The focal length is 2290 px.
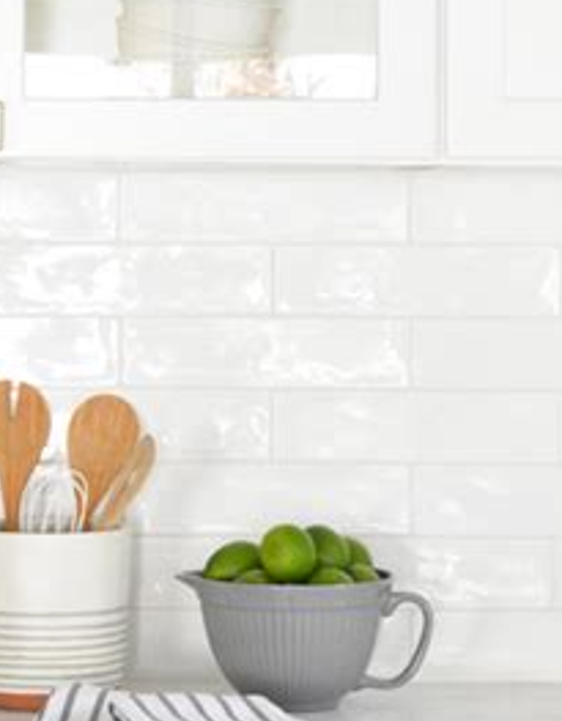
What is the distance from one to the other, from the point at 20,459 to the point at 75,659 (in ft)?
0.74

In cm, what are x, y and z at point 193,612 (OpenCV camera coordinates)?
(-10, 29, 269)

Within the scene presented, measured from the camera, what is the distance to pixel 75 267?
2673 millimetres

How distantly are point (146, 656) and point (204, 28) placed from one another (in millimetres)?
753

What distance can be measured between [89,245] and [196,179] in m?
0.15

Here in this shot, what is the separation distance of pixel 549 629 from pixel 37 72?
0.90 metres

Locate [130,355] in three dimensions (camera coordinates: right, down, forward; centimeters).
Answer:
(-18, -1, 268)

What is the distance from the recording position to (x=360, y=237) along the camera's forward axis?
2.68m

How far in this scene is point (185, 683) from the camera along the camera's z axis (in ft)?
8.64

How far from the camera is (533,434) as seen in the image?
270cm

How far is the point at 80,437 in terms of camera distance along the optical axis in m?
2.51

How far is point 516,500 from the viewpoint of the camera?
2697mm

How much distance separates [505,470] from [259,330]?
1.09 ft

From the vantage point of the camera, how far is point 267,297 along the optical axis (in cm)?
268

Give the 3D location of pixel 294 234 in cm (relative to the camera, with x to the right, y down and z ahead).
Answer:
(2, -15, 268)

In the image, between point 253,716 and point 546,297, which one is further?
point 546,297

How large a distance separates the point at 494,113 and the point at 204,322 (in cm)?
49

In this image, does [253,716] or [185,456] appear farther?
[185,456]

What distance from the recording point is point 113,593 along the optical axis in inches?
97.6

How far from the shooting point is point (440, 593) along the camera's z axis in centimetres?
270
